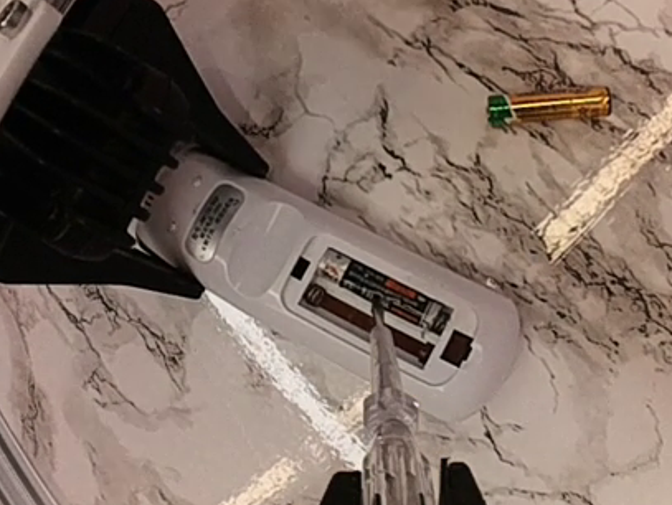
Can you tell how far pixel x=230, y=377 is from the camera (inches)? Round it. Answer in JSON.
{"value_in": 9}
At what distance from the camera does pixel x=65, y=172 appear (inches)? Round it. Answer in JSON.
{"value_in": 3}
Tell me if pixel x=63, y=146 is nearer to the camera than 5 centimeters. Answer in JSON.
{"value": false}
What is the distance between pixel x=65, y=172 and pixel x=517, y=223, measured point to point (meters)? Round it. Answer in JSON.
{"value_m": 0.15}
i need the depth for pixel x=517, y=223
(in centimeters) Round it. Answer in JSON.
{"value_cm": 19}
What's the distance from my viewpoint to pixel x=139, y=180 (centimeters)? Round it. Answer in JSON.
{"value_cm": 9}
